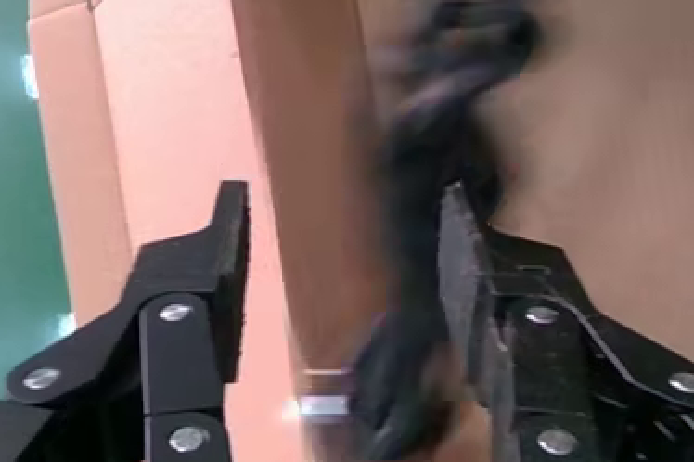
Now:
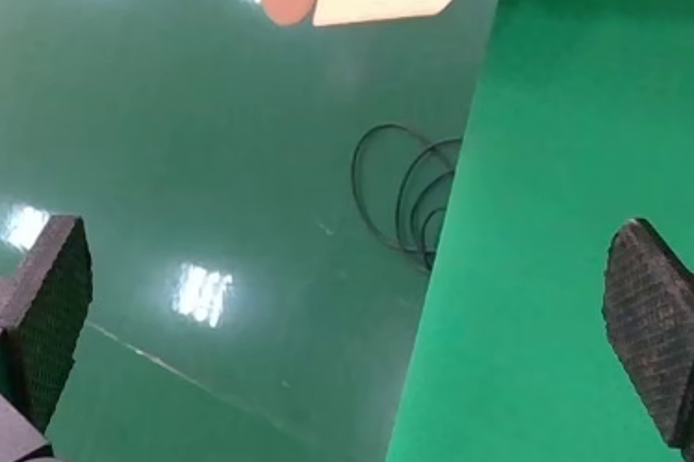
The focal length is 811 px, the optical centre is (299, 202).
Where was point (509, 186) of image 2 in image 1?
out of view
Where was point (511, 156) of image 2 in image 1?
out of view
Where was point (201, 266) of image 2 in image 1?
hidden
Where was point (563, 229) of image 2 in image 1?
out of view
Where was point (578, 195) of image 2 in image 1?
out of view
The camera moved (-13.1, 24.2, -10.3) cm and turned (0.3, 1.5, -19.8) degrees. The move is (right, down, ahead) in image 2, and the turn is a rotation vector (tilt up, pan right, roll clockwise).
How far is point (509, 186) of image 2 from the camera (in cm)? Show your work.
In image 1: out of view, so can't triangulate
Estimated depth ~ 41.6 cm
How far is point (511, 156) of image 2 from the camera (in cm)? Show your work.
In image 1: out of view, so can't triangulate
Estimated depth ~ 41.7 cm
